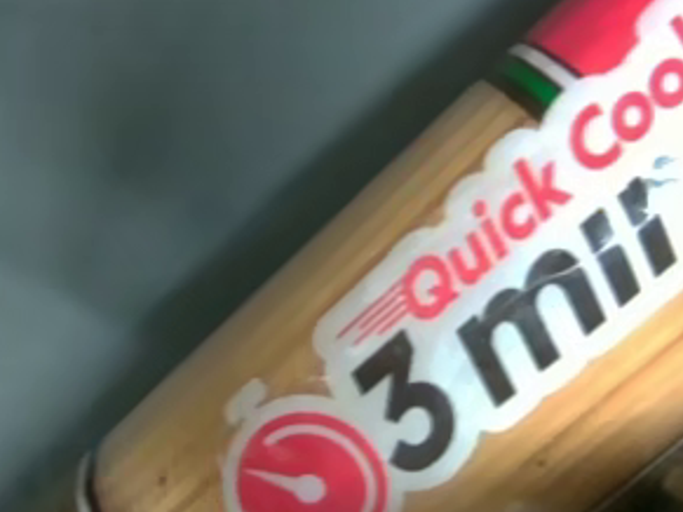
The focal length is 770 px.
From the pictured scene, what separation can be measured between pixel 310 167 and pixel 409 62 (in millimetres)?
22

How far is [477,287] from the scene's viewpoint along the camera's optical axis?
8.4 centimetres

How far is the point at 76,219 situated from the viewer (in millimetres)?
126

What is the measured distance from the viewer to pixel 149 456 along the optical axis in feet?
0.307

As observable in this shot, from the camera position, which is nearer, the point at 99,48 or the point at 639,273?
the point at 639,273

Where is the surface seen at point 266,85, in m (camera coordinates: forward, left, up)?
(0.120, 0.012, 0.027)

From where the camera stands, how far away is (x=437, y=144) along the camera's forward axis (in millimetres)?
89

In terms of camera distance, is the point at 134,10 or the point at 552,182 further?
the point at 134,10

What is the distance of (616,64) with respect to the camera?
83 millimetres

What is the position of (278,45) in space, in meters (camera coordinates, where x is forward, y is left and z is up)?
(0.119, 0.010, 0.033)

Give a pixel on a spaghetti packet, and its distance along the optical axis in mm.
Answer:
[501, 308], 84 mm

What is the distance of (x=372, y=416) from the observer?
0.281 ft

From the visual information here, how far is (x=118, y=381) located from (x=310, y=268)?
0.185 ft

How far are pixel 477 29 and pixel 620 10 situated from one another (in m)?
0.035

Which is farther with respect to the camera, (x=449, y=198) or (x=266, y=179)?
(x=266, y=179)

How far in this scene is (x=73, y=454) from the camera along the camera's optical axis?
0.436 feet

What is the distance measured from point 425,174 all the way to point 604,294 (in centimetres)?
2.3

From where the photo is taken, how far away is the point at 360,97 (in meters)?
0.119
